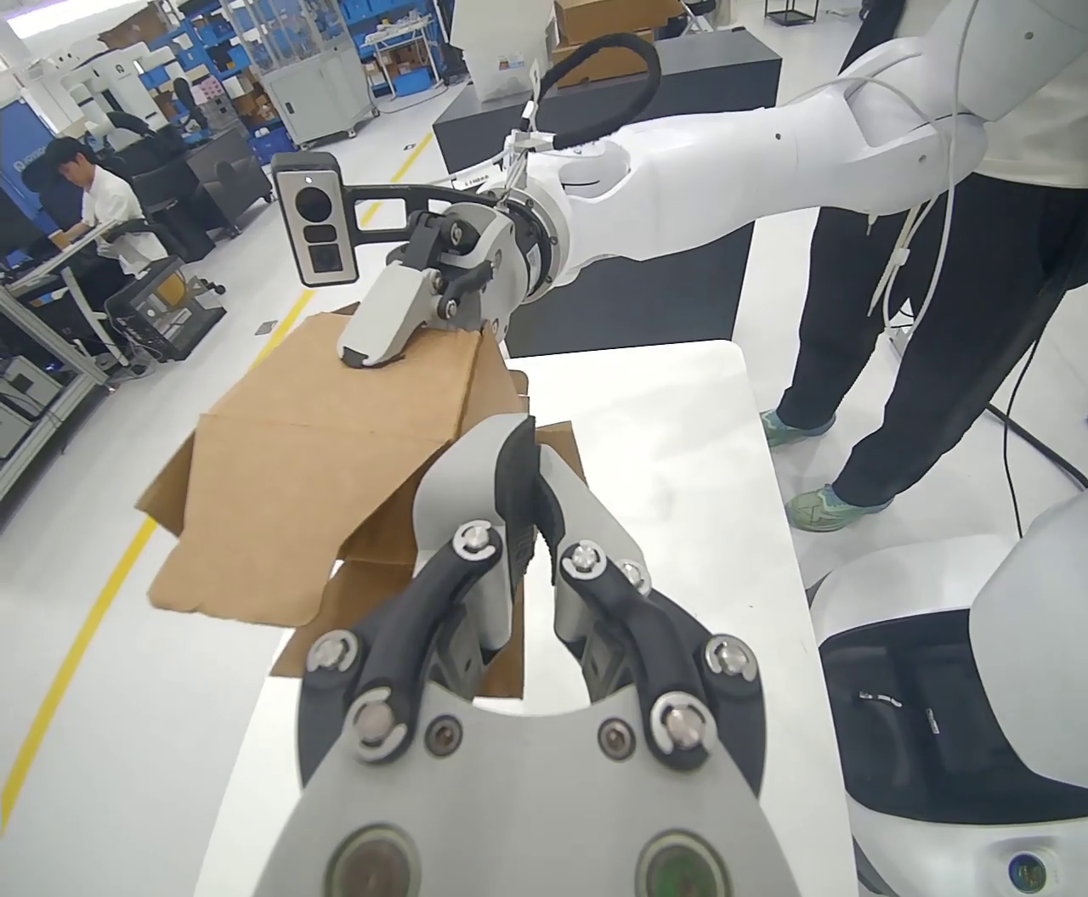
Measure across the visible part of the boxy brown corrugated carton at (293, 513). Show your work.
True span ≈ 12.4 cm
Edges: (218, 616), (429, 330)
Span in the image = √((429 - 218)² + (616 - 330)²) = 355 px
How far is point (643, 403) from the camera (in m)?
0.583
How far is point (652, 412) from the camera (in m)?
0.569
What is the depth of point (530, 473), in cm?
11.9
